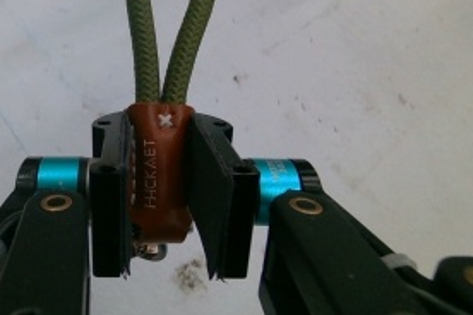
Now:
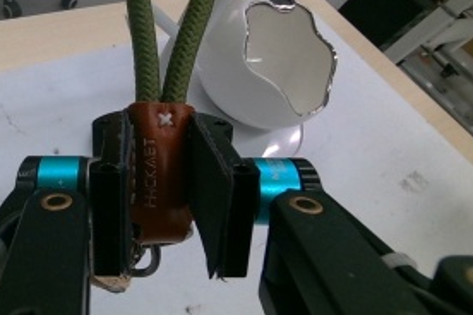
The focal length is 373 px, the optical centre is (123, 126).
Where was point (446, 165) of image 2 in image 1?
out of view
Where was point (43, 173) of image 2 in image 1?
on the gripper
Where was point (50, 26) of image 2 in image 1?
out of view
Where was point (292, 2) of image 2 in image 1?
out of view
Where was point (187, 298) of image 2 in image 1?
[234, 71]
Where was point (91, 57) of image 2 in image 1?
out of view
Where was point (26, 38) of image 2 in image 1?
out of view
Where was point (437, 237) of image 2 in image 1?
out of view
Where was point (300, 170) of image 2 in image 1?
on the gripper
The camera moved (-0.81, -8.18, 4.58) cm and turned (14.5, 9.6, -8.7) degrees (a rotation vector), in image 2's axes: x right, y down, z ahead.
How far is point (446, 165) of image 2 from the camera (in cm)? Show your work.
Same point in image 1: out of view, so can't triangulate
Depth: about 48.0 cm
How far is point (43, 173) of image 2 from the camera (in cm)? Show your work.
Same point in image 1: it moves with the camera, so can't triangulate
Depth: about 8.3 cm
